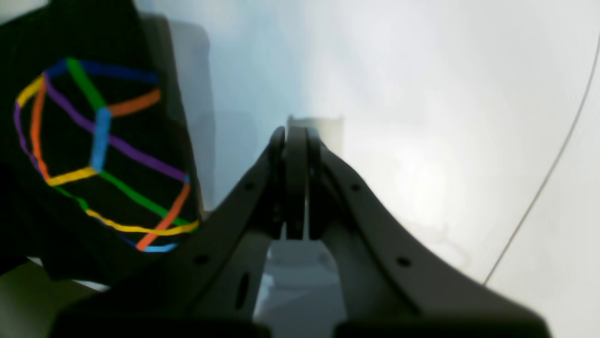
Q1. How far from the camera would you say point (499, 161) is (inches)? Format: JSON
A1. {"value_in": 5.7}

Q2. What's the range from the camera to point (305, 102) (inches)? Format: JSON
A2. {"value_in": 6.0}

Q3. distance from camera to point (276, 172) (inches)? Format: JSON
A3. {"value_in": 3.6}

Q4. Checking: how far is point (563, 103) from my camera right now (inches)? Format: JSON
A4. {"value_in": 5.1}

